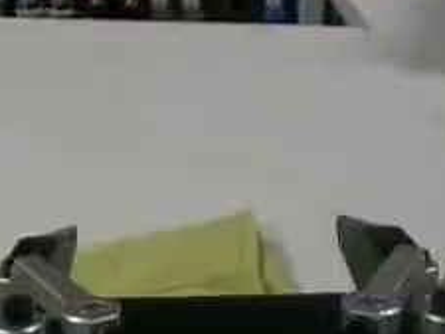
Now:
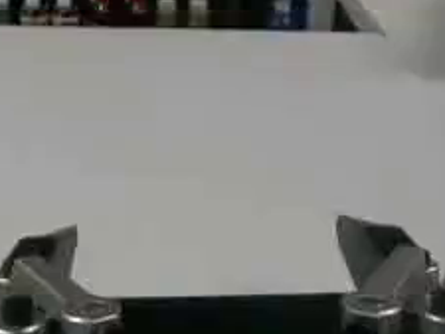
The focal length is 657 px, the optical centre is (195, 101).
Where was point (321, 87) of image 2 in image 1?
[307, 79]
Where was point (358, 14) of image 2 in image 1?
[347, 9]
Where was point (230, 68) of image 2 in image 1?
[220, 60]
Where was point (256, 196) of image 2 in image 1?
[242, 181]
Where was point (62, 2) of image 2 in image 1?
out of view
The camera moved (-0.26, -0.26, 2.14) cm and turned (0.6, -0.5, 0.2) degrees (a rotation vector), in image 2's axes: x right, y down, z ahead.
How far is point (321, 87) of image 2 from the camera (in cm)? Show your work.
Match in image 1: (307, 79)
Lens distortion: small
Without the rotation = (307, 79) rotated by (-0.6, 0.5, -0.2) degrees = (313, 85)
Parallax in x = 313 − 321 = -8 px, too small to triangulate
Estimated depth ≈ 56.1 cm
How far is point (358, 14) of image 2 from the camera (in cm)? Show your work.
Match in image 1: (347, 9)
Lens distortion: small
Without the rotation = (347, 9) rotated by (-0.6, 0.5, -0.2) degrees = (353, 15)
Parallax in x = 353 − 358 = -5 px, too small to triangulate
Estimated depth ≈ 78.5 cm
